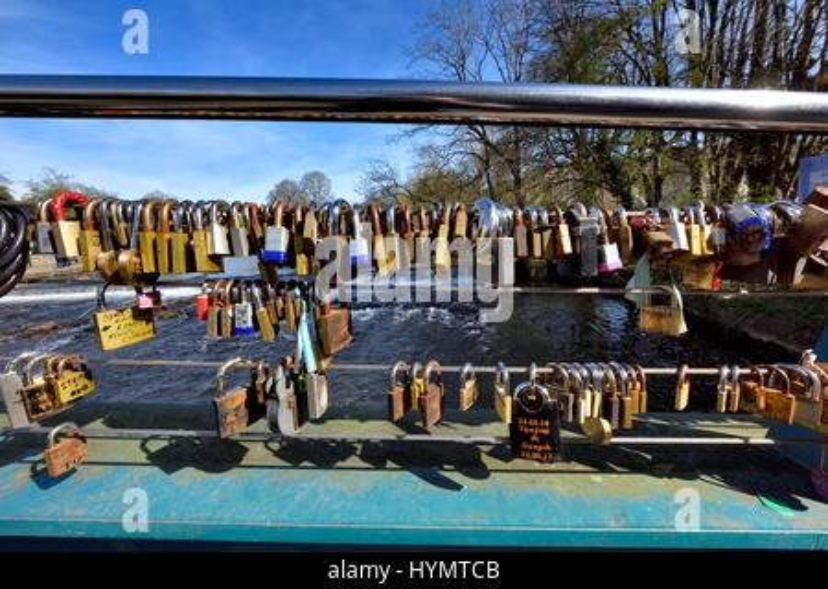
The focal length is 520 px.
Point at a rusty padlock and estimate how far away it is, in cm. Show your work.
Location: (65, 450)
Endpoints: (54, 475), (76, 426)
Size in pixels = sqrt((76 - 54)^2 + (475 - 426)^2) = 54 px
Real size ≈ 5.7 cm
Depth = focal length * real size / size in pixels = 520 * 5.7 / 54 = 54.9 cm
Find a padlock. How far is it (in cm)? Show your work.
Location: (534, 422)
Endpoints: (532, 365), (538, 461)
Size in pixels = sqrt((538 - 532)^2 + (461 - 365)^2) = 96 px
Real size ≈ 9.5 cm
Depth = focal length * real size / size in pixels = 520 * 9.5 / 96 = 51.5 cm
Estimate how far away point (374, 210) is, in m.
0.51
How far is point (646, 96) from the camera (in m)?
0.31
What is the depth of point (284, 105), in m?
0.32
